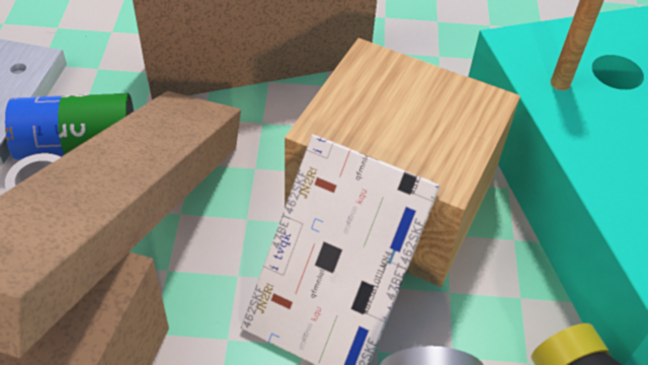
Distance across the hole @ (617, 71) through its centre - 2.7 centimeters
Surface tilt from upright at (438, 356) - 89 deg
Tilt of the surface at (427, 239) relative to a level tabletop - 90 deg
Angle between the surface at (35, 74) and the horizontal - 0 deg
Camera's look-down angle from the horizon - 51 deg
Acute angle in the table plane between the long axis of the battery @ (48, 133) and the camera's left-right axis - 6 deg
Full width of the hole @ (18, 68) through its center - 0.9 centimeters
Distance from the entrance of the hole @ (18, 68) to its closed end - 0.4 centimeters
